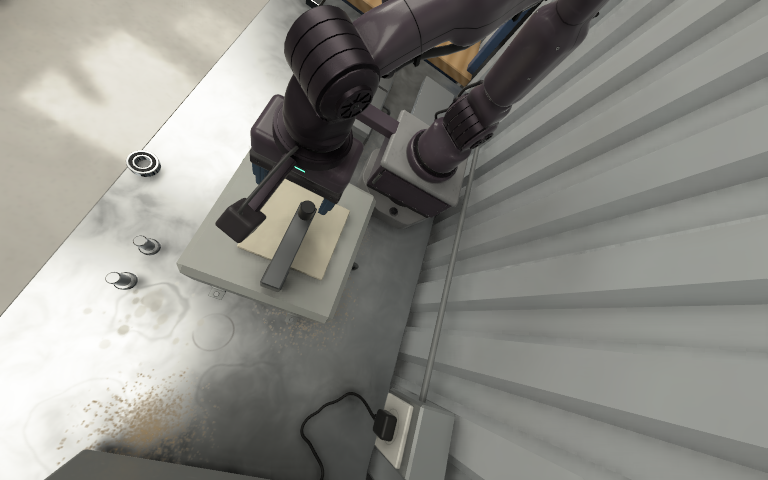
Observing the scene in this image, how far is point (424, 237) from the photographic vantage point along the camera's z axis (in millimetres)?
791

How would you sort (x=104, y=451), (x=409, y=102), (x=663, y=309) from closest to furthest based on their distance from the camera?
(x=663, y=309), (x=104, y=451), (x=409, y=102)

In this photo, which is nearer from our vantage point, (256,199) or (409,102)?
(256,199)

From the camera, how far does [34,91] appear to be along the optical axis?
1185mm

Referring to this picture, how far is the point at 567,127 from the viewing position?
1.705ft

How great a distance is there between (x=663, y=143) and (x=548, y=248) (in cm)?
19.2

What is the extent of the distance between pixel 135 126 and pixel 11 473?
1443mm

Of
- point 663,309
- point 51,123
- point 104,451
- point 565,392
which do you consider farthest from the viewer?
point 51,123

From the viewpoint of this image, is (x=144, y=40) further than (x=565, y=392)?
Yes

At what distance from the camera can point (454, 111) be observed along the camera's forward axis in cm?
48.7

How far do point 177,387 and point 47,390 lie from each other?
171 mm

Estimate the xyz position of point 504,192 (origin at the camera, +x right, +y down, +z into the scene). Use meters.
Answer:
(0.263, -0.104, 0.589)

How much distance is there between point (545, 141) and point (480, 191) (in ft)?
0.55

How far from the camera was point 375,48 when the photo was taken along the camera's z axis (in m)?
0.17

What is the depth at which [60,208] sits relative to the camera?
1125 mm

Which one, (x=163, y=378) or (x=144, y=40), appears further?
(x=144, y=40)

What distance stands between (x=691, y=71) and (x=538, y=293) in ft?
1.11

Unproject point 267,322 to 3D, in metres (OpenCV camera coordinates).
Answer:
(-0.247, 0.175, 0.571)

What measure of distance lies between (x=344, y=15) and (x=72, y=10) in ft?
7.02

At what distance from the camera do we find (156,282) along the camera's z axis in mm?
512

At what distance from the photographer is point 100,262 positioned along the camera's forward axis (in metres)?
0.49

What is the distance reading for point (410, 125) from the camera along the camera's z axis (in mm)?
639

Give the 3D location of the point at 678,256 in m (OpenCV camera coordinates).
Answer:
(0.301, 0.017, 0.275)
